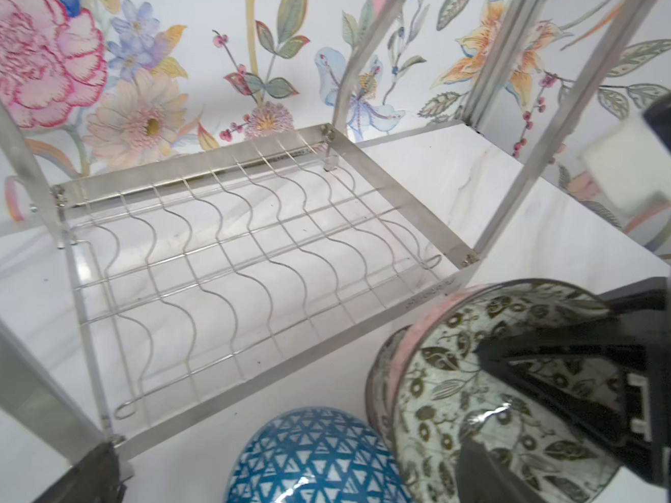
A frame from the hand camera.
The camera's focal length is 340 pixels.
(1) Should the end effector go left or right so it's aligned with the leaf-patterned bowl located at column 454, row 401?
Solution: Right
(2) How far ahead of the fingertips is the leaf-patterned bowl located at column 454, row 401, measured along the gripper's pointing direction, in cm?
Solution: 9.7 centimetres
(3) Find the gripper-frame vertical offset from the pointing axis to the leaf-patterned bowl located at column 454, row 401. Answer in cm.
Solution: Down: 8.2 centimetres
